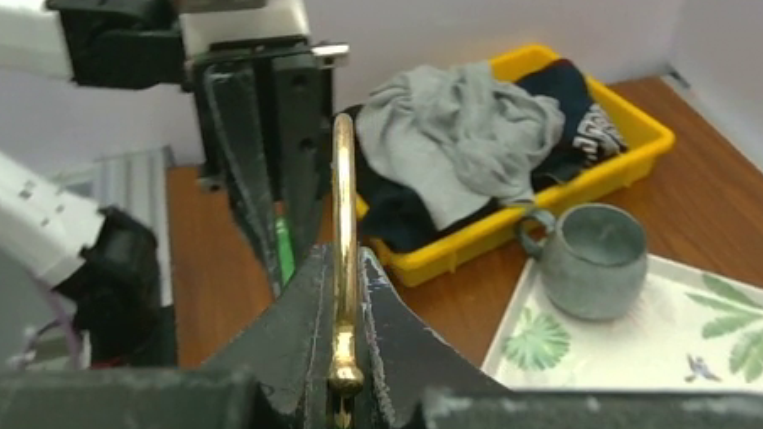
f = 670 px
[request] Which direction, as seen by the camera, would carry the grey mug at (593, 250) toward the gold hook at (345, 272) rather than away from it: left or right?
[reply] left
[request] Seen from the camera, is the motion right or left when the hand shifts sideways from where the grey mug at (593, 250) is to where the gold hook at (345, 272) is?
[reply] left
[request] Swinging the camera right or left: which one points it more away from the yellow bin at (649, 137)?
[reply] left
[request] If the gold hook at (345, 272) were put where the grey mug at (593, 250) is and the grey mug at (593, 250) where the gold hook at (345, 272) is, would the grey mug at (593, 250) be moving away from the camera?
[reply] no
